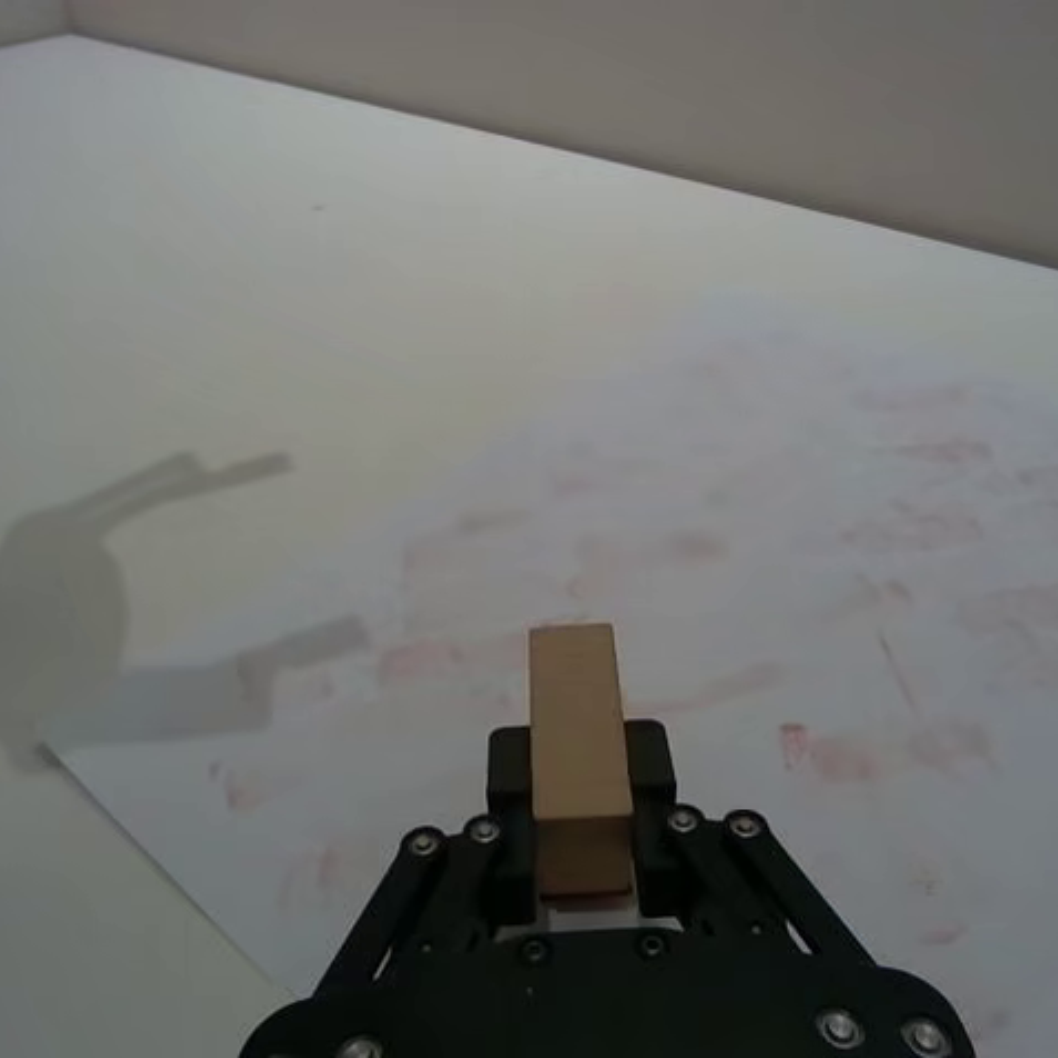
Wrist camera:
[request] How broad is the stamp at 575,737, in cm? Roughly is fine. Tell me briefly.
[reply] Roughly 2 centimetres.
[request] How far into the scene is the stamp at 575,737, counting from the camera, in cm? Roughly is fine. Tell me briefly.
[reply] Roughly 17 centimetres from the viewpoint.
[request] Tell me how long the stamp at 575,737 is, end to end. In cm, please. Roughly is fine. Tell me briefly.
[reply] Somewhere around 5 centimetres.
